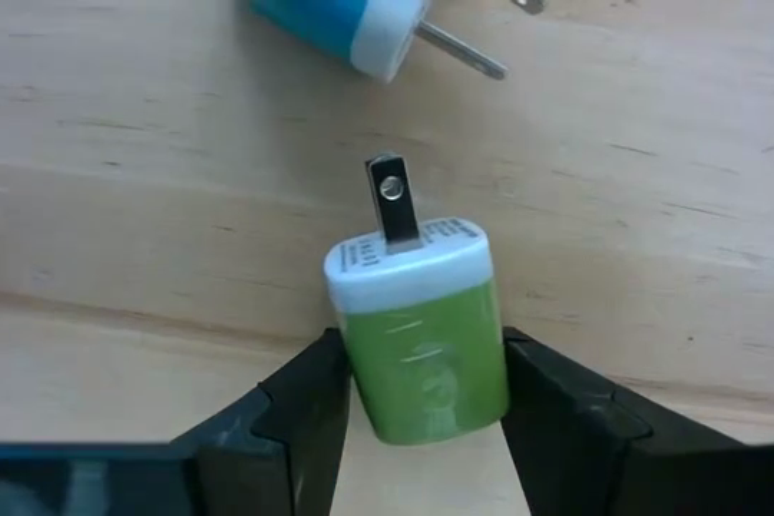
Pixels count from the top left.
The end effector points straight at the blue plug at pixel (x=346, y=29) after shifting 1.5cm left and 6.4cm up.
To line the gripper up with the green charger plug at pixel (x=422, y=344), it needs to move 0.3cm left.
